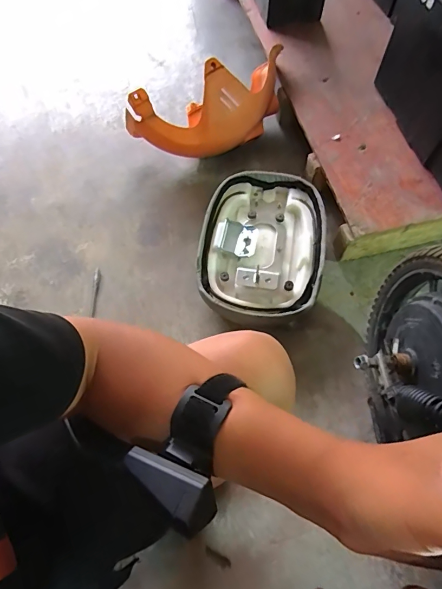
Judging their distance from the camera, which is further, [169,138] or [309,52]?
[309,52]

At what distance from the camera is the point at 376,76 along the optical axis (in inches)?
41.16

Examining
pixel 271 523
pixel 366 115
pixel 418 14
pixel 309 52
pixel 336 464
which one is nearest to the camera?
pixel 336 464

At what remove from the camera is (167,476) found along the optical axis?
26.0cm

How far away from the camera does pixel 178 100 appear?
3.964 feet

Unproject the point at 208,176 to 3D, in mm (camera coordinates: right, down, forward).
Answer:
(-36, -332, 1070)

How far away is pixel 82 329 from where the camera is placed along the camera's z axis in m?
0.318

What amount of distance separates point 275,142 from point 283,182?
9.47 inches

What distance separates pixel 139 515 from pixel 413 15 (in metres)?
1.093

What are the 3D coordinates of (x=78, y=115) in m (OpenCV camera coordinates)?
(-0.439, -0.550, 1.164)

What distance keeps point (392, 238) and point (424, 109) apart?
11.81 inches

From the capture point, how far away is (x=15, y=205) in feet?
3.315

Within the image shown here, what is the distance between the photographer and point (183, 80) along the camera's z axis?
4.021 ft

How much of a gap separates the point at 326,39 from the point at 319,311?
85.9cm

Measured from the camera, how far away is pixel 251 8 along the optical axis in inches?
47.26

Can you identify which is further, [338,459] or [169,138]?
[169,138]

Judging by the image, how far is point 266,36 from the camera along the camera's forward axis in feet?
3.855

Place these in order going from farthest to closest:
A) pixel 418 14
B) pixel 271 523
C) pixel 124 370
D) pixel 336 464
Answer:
pixel 418 14 > pixel 271 523 > pixel 124 370 > pixel 336 464

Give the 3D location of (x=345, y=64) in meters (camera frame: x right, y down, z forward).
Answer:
(0.358, -0.665, 1.106)

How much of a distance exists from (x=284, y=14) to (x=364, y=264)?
809mm

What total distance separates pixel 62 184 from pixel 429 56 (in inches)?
37.76

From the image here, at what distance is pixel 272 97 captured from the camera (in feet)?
3.438

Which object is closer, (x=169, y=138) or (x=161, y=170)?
(x=169, y=138)
